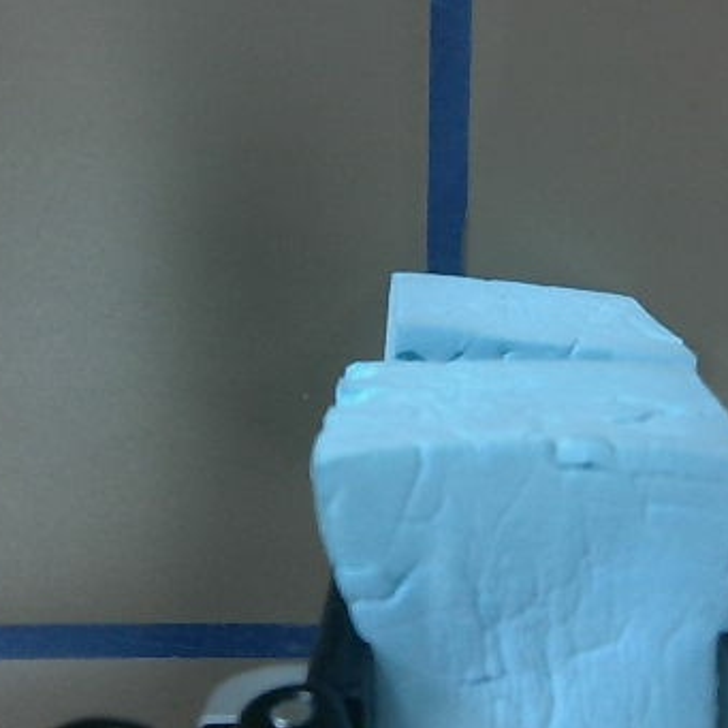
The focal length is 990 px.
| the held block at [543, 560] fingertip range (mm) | 21 |
